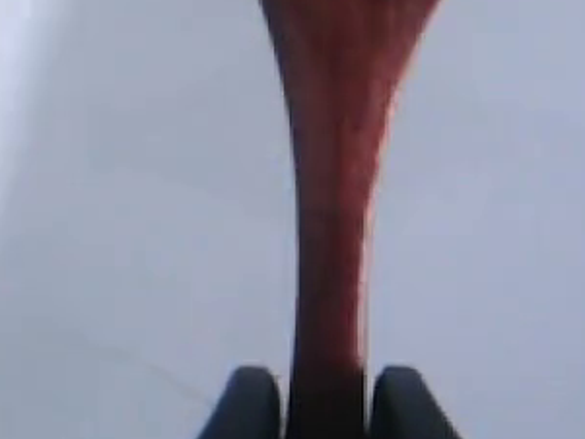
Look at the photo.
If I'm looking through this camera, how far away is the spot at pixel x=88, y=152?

19.2 cm

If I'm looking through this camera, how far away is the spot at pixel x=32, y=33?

18.6 cm

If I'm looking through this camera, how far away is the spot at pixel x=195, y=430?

20.4 cm

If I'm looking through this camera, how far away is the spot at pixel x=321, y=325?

10.4 cm

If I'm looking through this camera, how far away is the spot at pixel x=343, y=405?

10.4 cm

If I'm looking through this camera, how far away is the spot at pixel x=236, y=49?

18.7 cm

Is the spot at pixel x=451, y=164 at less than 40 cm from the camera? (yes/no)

yes

